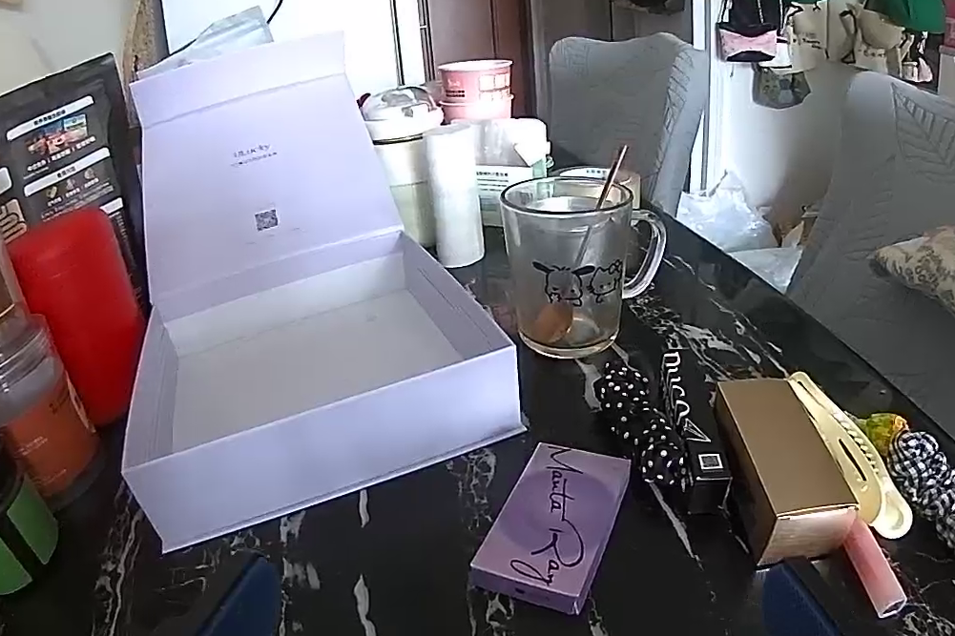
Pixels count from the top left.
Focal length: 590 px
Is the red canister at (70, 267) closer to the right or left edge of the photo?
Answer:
left
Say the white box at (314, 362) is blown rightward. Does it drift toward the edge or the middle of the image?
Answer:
the middle
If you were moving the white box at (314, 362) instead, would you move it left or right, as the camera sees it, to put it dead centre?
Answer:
right
